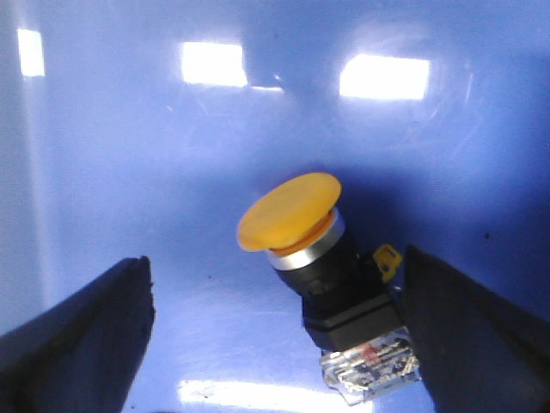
What's the depth to the point at x=517, y=83? Give it in centimeters. Reply in plain English. Answer: From the viewpoint of this photo, the point at x=517, y=83 is 13.8 centimetres away.
For the point at x=369, y=304 and the point at x=198, y=196, whose distance to the camera is larger? Reply in plain English. Answer: Looking at the point at x=369, y=304 and the point at x=198, y=196, the one further back is the point at x=198, y=196.
Distance of the point at x=466, y=222 from the lens? Give it in centimeters. Reply in plain English. Answer: The point at x=466, y=222 is at a depth of 15.4 centimetres.
